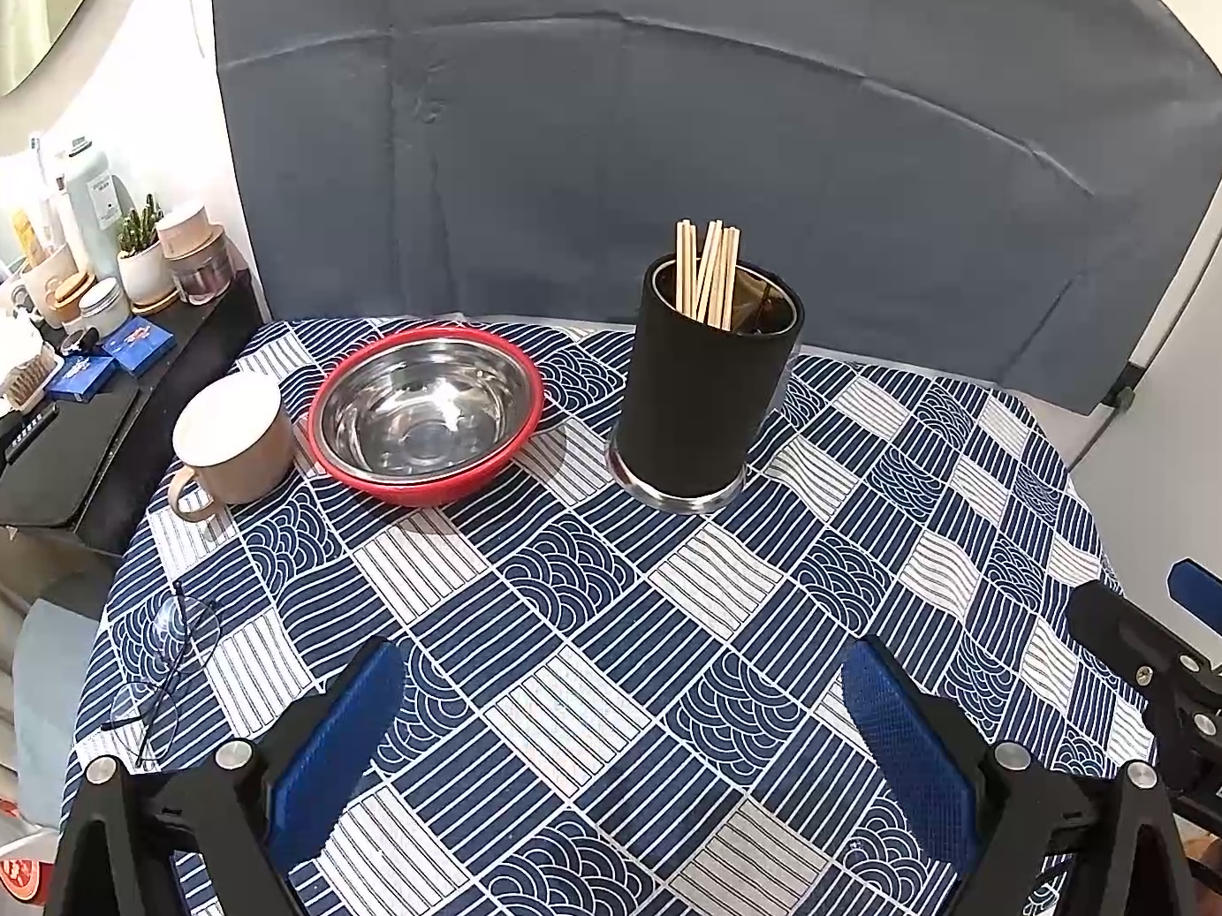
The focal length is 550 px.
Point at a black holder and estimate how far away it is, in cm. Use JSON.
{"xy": [702, 384], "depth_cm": 33.2}
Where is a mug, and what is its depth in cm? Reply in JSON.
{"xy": [231, 436], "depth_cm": 32.4}
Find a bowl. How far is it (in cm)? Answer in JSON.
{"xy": [423, 412], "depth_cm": 42.2}
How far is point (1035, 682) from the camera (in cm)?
34.4
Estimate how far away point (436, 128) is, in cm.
37.6
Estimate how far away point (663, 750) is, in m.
0.30
